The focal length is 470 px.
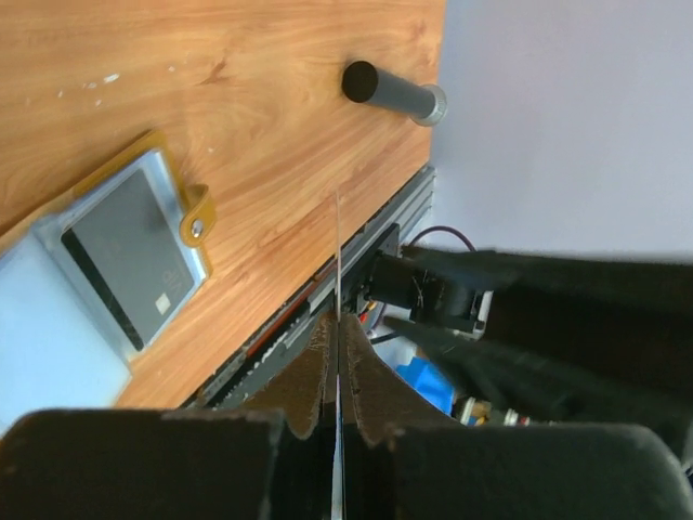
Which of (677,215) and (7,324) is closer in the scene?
(7,324)

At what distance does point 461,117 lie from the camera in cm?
76.9

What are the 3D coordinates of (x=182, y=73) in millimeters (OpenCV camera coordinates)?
(-88, -101, 251)

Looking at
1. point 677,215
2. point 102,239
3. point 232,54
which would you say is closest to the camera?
point 102,239

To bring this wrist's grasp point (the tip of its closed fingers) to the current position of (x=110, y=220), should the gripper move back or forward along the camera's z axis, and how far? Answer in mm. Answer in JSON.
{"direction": "forward", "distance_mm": 67}

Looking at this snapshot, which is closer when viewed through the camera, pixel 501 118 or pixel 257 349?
pixel 257 349

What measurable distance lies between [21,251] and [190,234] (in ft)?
0.27

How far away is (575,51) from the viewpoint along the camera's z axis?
0.66 metres

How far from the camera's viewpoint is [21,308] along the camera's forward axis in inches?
7.24

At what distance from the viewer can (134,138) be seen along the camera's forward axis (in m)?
0.23

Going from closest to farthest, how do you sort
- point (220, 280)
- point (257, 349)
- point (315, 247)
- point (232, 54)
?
point (232, 54) → point (220, 280) → point (257, 349) → point (315, 247)

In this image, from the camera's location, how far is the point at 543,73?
27.09 inches

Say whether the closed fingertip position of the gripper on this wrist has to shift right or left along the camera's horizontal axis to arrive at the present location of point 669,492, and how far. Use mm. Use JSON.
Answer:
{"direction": "right", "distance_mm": 24}

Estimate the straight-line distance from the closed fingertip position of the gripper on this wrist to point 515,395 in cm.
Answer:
10.6

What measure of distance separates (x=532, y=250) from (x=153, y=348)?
719 mm

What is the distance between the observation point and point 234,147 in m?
0.31

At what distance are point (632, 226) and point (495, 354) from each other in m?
0.68

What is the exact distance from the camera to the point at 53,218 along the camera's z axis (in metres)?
0.19

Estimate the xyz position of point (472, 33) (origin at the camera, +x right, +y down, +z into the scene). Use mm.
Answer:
(188, -337, 697)

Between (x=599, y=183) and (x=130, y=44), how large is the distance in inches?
28.15

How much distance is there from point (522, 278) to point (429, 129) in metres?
0.58

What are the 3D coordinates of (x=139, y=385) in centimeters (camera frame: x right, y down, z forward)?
(-12.4, 7.5, 27.6)

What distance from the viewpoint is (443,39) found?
0.71 m

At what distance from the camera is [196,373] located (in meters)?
0.33

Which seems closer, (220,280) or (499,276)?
(499,276)

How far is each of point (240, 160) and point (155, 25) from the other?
0.339 ft

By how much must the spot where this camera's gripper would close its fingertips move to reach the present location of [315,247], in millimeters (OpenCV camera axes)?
(-28, -31, 307)
